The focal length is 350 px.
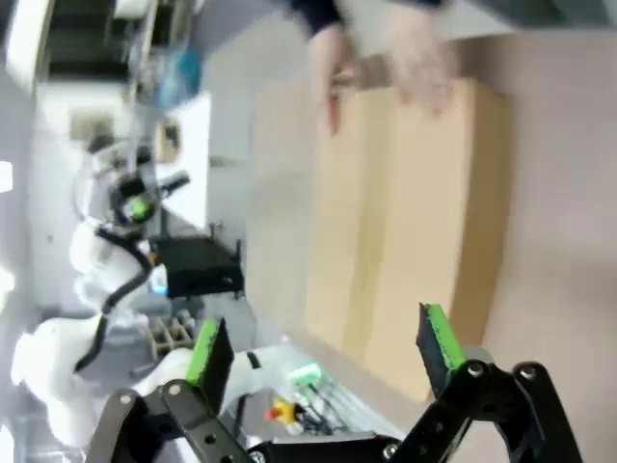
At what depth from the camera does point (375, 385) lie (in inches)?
20.82

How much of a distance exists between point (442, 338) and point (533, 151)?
331 mm

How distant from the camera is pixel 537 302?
32.7 centimetres

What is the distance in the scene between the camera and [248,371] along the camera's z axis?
0.773 metres

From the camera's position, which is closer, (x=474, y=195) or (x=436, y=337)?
(x=436, y=337)

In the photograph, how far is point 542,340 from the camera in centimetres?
31.6

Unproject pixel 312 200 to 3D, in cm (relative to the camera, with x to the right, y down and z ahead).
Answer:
(-0.1, -7.5, 68.9)

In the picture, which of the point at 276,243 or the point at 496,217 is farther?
the point at 276,243

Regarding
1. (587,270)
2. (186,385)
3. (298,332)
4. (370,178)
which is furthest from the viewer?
(298,332)

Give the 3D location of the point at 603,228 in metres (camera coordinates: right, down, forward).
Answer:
(0.293, -0.010, 0.267)

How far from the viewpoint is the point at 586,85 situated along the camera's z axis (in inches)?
10.57

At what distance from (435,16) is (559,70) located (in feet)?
0.512

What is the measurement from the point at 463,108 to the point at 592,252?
20.2 cm

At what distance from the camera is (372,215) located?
44.0 cm

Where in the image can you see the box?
(415, 222)

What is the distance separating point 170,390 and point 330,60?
0.456 meters

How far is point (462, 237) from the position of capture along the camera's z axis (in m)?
0.336

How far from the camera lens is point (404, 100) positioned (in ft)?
1.257
